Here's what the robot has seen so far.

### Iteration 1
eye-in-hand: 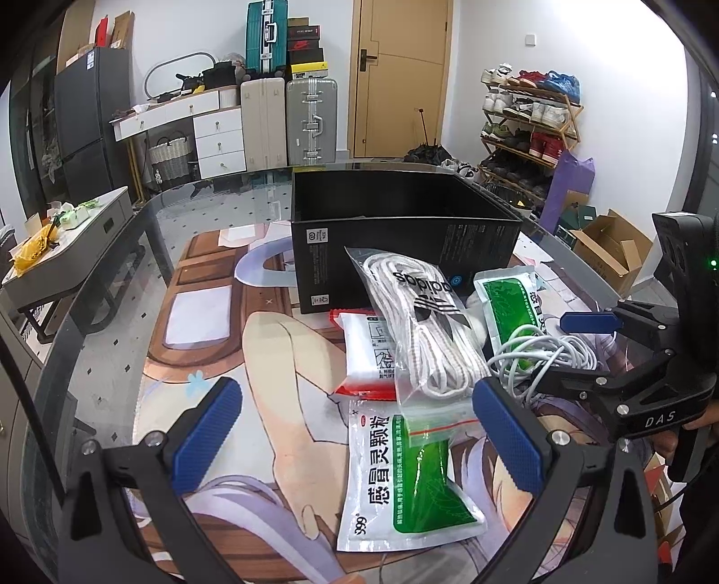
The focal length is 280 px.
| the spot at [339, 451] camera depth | 12.7 cm. |

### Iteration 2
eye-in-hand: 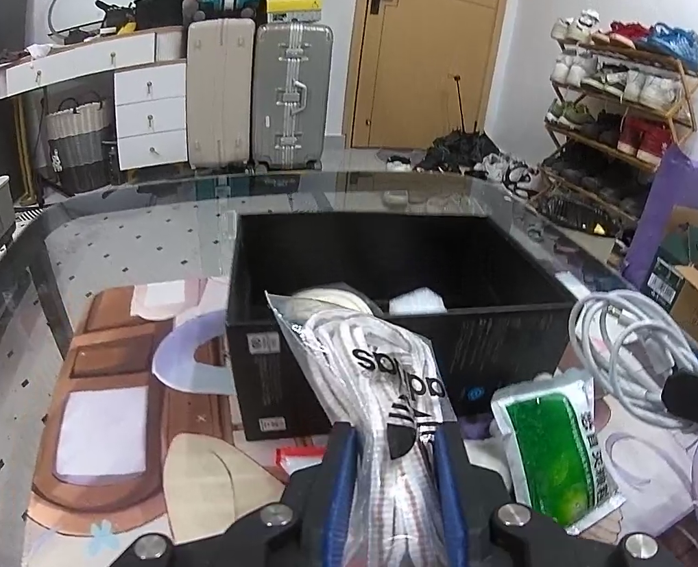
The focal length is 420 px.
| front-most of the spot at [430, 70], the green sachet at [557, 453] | The green sachet at [557, 453]. |

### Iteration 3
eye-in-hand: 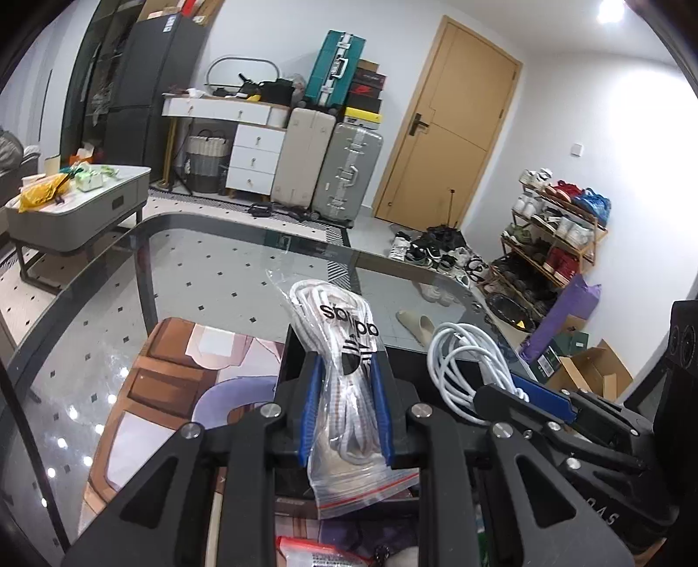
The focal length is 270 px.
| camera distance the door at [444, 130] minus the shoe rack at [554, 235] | 84.4 cm. |
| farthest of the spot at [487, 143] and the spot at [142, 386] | The spot at [487, 143]. |
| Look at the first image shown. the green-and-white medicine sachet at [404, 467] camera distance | 11.3 cm. |

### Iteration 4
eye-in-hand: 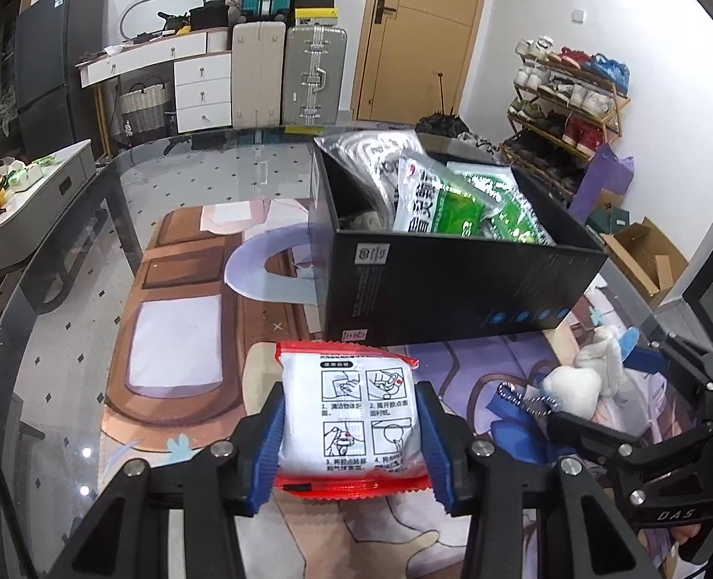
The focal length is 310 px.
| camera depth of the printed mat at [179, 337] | 15.0 cm. |
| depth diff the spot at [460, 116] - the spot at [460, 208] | 225.7 cm. |
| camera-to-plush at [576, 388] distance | 12.8 cm. |
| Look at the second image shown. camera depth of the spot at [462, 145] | 237.6 cm. |
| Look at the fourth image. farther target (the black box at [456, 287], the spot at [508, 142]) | The spot at [508, 142]. |
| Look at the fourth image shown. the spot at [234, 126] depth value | 161.0 cm. |
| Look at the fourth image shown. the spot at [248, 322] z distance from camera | 16.5 cm. |
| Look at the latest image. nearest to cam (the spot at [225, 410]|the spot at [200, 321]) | The spot at [225, 410]. |
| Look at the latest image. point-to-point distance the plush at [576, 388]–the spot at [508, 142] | 202.7 cm. |
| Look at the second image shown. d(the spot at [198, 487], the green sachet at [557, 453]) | 17.1 cm. |
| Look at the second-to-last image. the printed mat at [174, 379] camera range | 18.0 cm. |
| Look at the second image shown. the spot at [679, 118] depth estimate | 117.3 cm. |
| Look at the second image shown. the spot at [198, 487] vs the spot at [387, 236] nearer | The spot at [198, 487]. |
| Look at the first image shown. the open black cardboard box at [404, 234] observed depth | 17.4 cm. |
